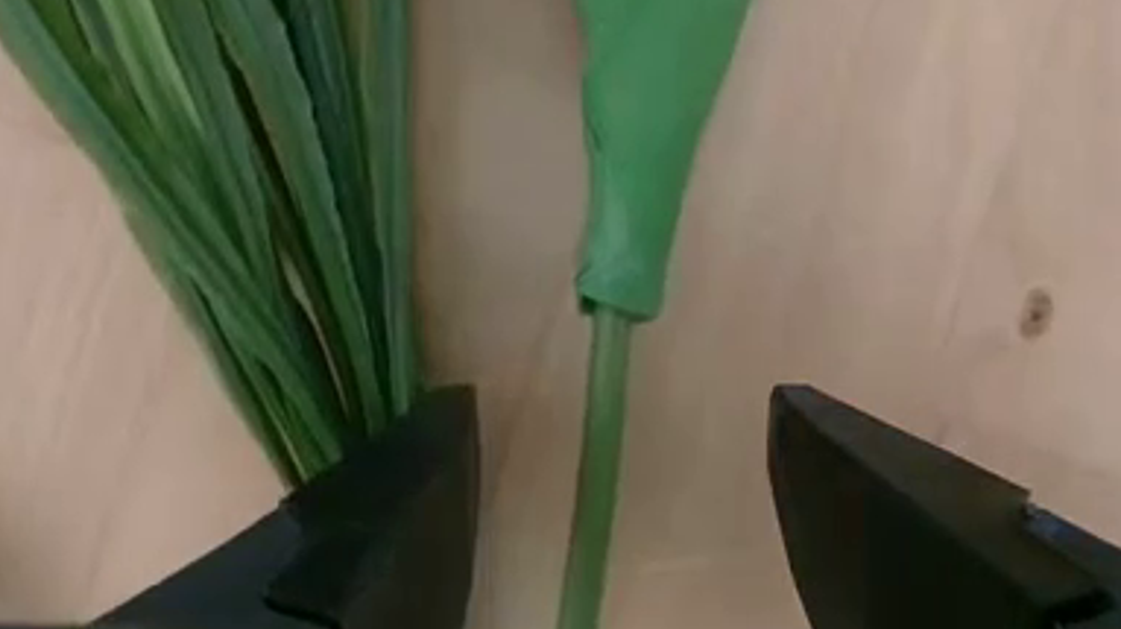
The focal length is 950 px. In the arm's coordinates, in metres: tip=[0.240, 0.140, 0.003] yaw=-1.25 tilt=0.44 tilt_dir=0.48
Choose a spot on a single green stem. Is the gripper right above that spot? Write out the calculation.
Single green stem: pixel (592, 530)
Going straight down, the gripper lands at: (630, 438)
Gap right in the picture: about -0.005 m
Gap up in the picture: about -0.012 m
Picture right, in the arm's axes = (cos(yaw), sin(yaw)) = (cos(-1.25), sin(-1.25)) = (0.315, -0.949)
Picture up, in the arm's axes = (-sin(yaw), cos(yaw)) = (0.949, 0.315)
Move = gap right * picture right + gap up * picture up = -0.005 * (0.315, -0.949) + (-0.012) * (0.949, 0.315) = (-0.013, 0.001) m
New position = tip + move = (0.240, 0.140) + (-0.013, 0.001) = (0.227, 0.141) m
Distance to move = sqrt((-0.013)^2 + 0.001^2) = 0.013 m
Lined up (within 0.02 m)? 0.013 < 0.02, so yes
